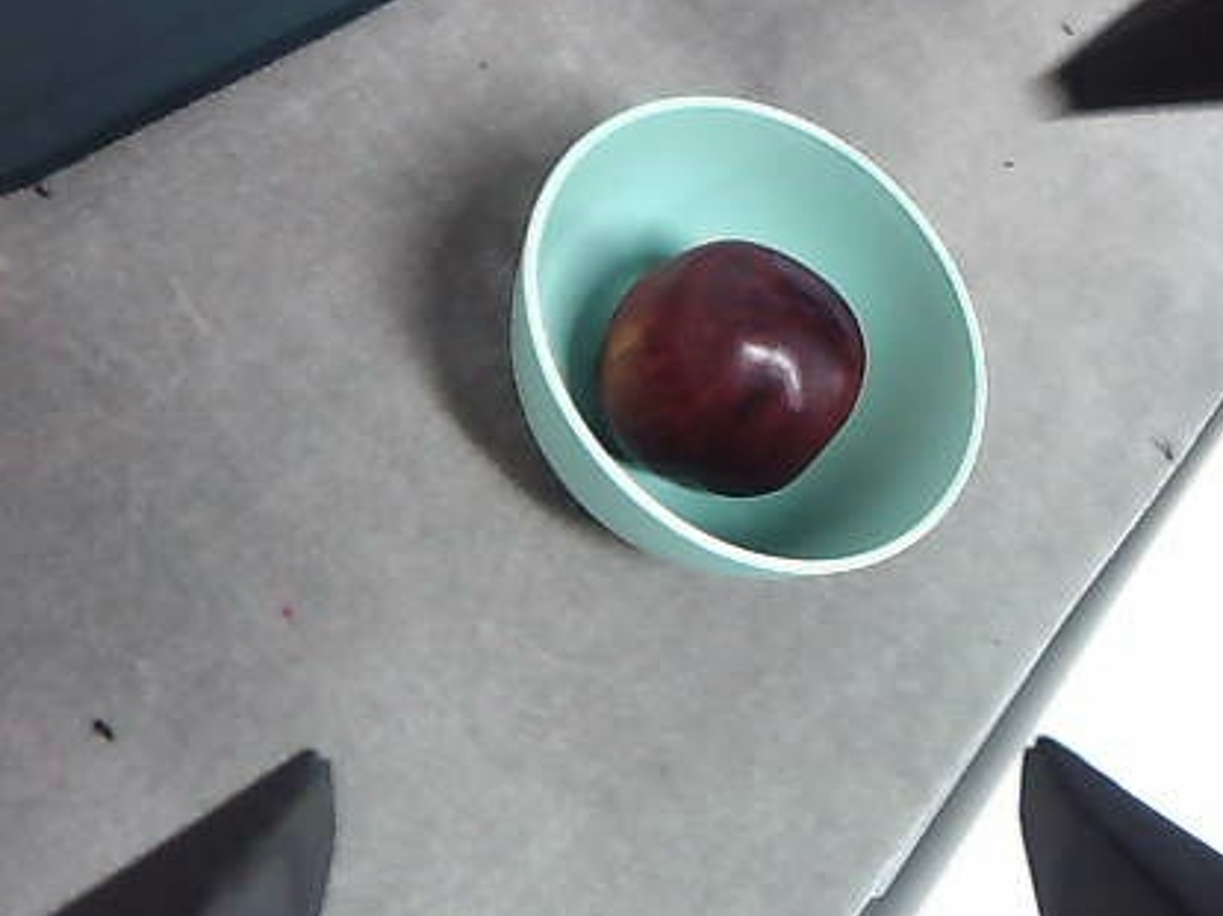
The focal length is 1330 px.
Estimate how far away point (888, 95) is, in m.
0.430
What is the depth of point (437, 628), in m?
0.307
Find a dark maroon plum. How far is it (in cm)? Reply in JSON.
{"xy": [735, 349], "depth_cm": 29.9}
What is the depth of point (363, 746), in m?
0.291
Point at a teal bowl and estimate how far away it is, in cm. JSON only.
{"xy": [676, 178], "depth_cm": 34.6}
